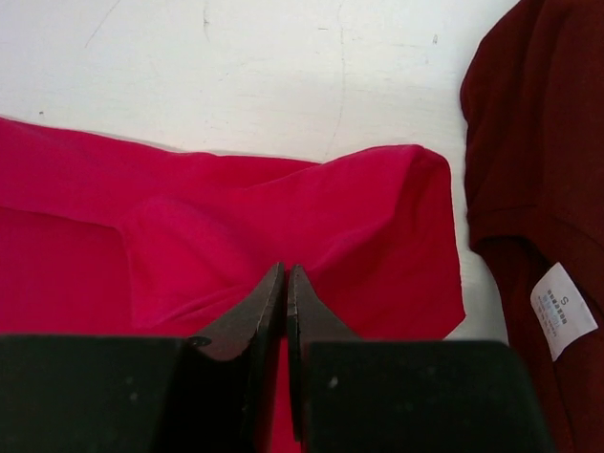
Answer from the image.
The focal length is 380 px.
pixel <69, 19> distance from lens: 0.358 metres.
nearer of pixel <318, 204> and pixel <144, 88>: Pixel <318, 204>.
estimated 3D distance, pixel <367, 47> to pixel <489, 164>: 0.134 metres.
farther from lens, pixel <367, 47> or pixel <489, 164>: Pixel <367, 47>.
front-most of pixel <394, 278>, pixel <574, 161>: Pixel <574, 161>.
